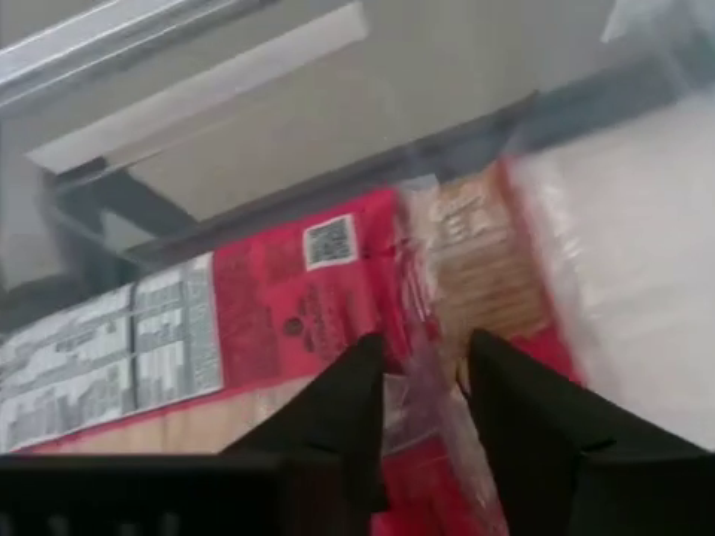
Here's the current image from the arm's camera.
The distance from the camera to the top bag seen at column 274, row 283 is 5.7 inches.
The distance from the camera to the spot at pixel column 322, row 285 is 5.4 inches.
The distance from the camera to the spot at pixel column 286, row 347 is 5.4 inches.
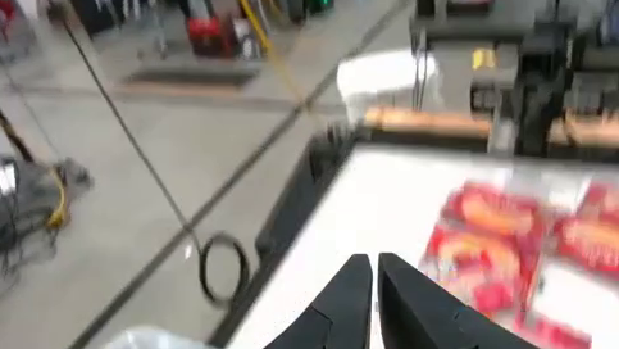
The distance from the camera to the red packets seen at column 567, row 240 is 23.1 inches.
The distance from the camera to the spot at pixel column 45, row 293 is 81.5 inches.
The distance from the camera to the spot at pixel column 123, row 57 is 202.7 inches.
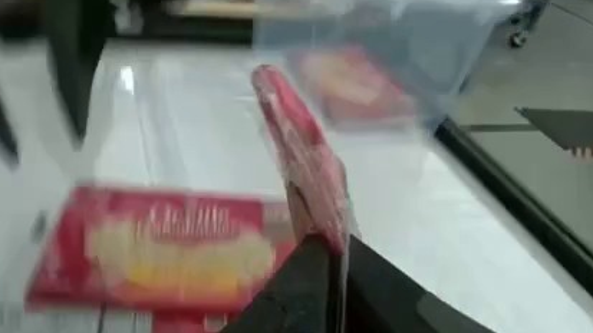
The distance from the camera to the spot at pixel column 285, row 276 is 3.2 inches.
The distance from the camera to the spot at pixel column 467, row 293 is 12.6 inches.
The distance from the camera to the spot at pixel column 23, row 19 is 8.1 inches.
